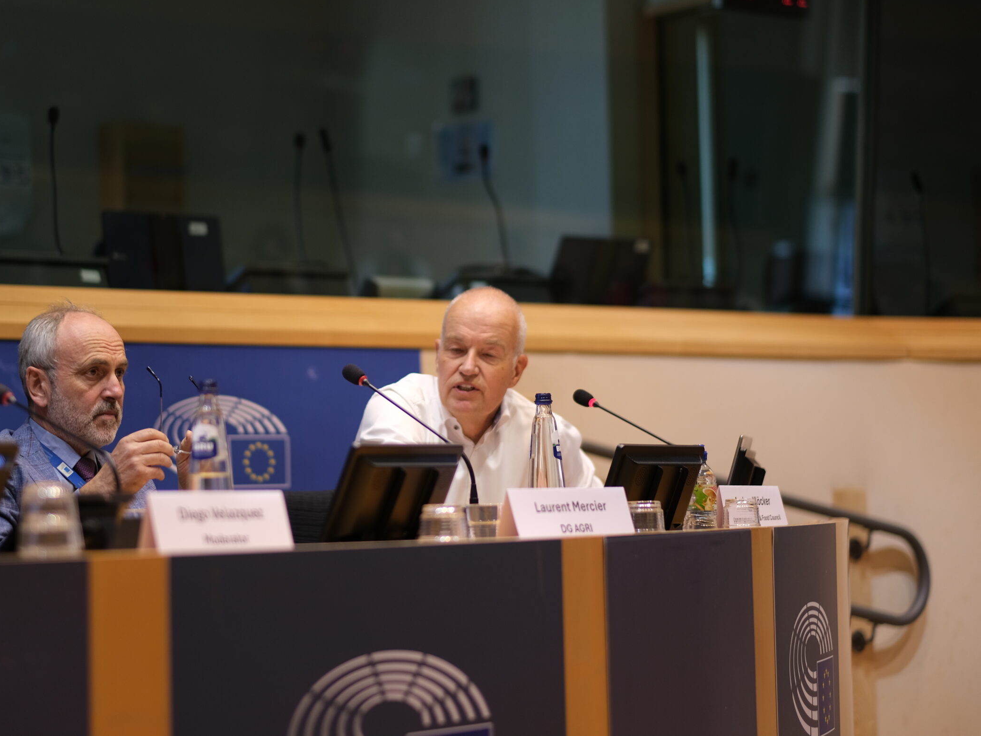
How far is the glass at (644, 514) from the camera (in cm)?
518.2
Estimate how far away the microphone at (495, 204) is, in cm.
830.0
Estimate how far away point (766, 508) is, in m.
5.80
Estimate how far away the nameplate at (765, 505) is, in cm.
582.0
